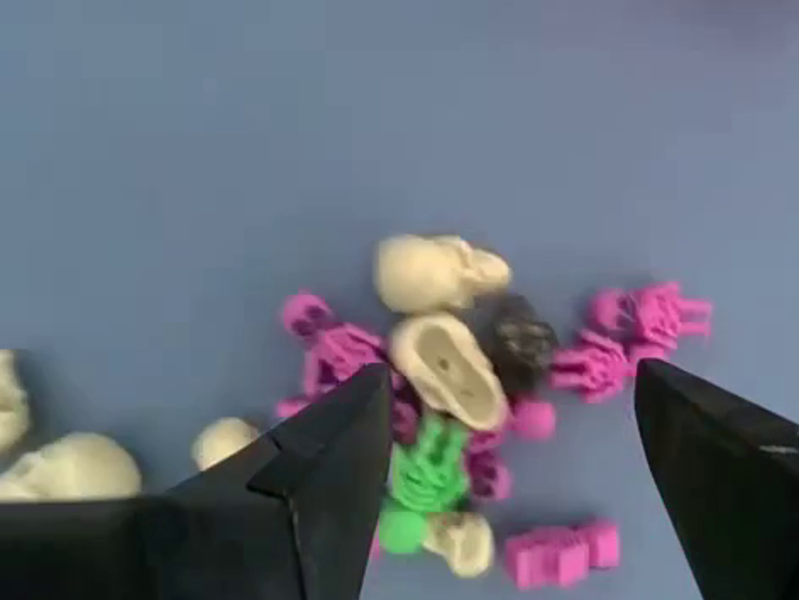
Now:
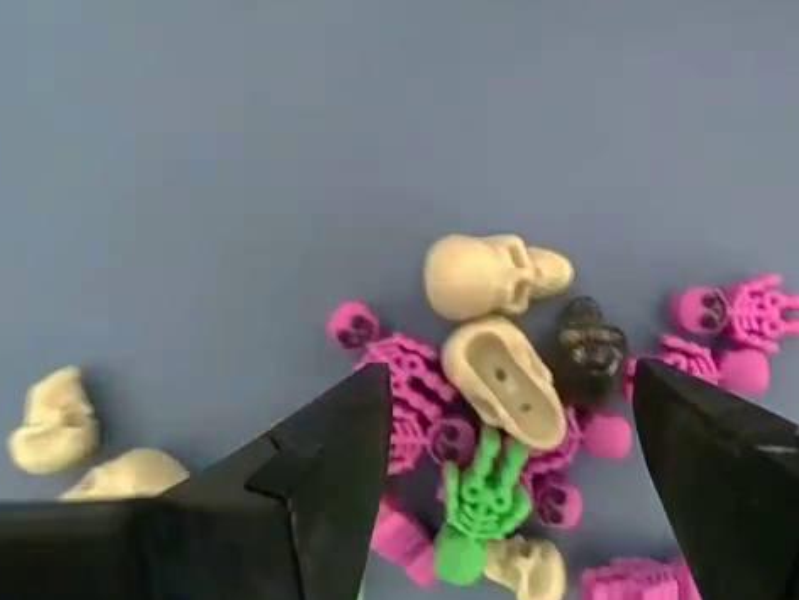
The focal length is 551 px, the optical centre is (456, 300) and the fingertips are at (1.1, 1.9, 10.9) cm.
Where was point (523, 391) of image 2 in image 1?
[465, 380]
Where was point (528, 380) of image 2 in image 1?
[472, 370]
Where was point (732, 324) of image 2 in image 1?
[640, 324]
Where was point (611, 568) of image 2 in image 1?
[533, 535]
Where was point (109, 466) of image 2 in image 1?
[46, 452]
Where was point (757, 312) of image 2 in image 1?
[660, 314]
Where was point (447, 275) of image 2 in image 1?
[400, 272]
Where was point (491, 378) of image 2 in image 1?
[436, 367]
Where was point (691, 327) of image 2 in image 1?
[607, 325]
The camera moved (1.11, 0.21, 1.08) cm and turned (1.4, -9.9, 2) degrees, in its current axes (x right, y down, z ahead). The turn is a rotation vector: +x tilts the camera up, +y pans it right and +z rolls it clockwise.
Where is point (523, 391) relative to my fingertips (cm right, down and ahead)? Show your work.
In image 1: (465, 380)
Lens distortion: small
Corrected for the turn = (465, 380) rotated by (-1.4, 9.9, -2) degrees = (565, 393)
Disparity in x = 565 - 523 = 42 px
Pixels from centre = 565 - 456 = 109 px
Depth = (focal length * move right - pixels from centre * move ahead) / disparity = (551 * 1.11 - 109 * 1.08) / 42 = (611.61 - 117.72) / 42 = 493.89 / 42 = 11.8 cm
Right of the camera = (x - centre x) * depth / focal length = (523 - 456) * 11.8 / 551 = 1.4 cm
Down from the camera = (y - centre y) * depth / focal length = (391 - 300) * 11.8 / 551 = 1.9 cm
From the fingertips = (right, down, depth) - fingertips = (1.4, 1.9, 11.8) - (1.1, 1.9, 10.9) = (0.3, 0.0, 0.9) cm
Between the fingers? maybe
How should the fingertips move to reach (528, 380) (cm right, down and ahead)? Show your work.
In image 1: (472, 370)
Lens distortion: small
Corrected for the turn = (472, 370) rotated by (-1.4, 9.9, -2) degrees = (572, 383)
Disparity in x = 572 - 528 = 44 px
Pixels from centre = 572 - 456 = 116 px
Depth = (focal length * move right - pixels from centre * move ahead) / disparity = (551 * 1.11 - 116 * 1.08) / 44 = (611.61 - 125.28) / 44 = 486.33 / 44 = 11.1 cm
Right of the camera = (x - centre x) * depth / focal length = (528 - 456) * 11.1 / 551 = 1.5 cm
Down from the camera = (y - centre y) * depth / focal length = (380 - 300) * 11.1 / 551 = 1.6 cm
From the fingertips = (right, down, depth) - fingertips = (1.5, 1.6, 11.1) - (1.1, 1.9, 10.9) = (0.4, -0.3, 0.2) cm
Between the fingers? yes
